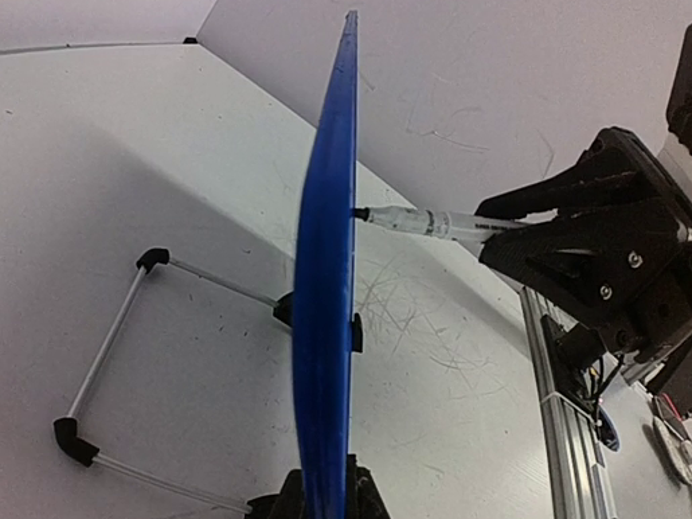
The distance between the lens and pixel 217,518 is 19.6 centimeters.
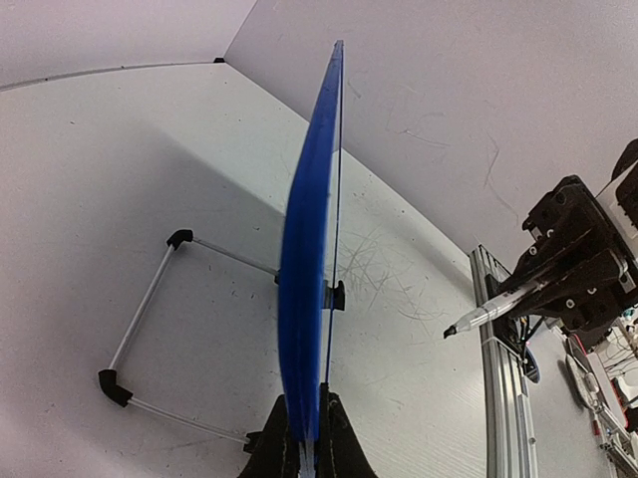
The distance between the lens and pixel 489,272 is 64.9 centimeters.
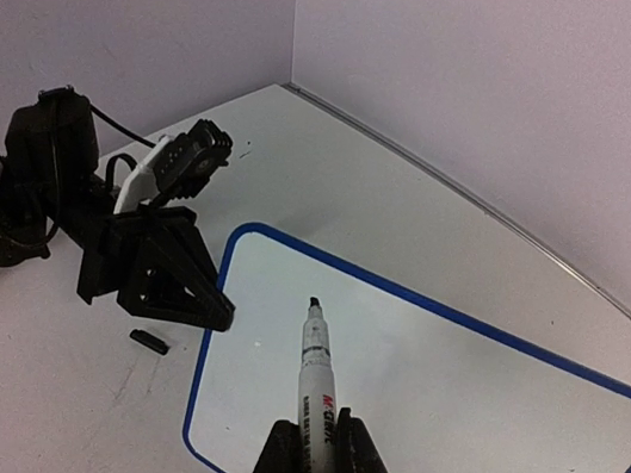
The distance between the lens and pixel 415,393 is 22.3 centimeters.
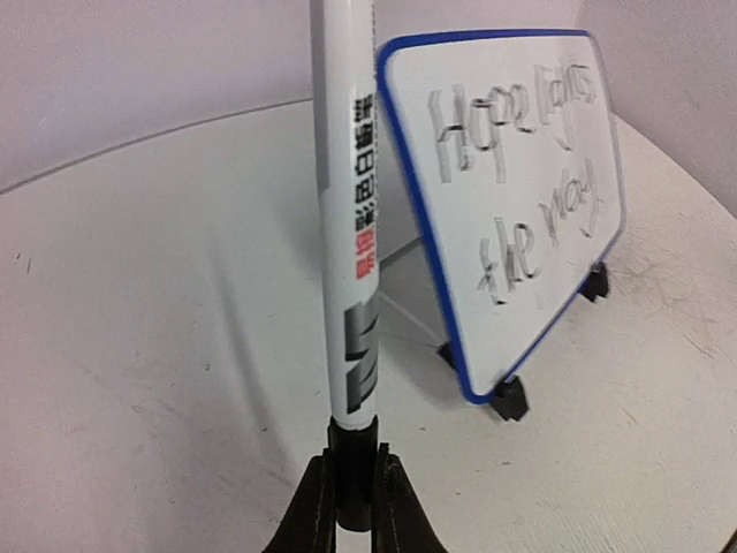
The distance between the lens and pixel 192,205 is 37.8 centimeters.
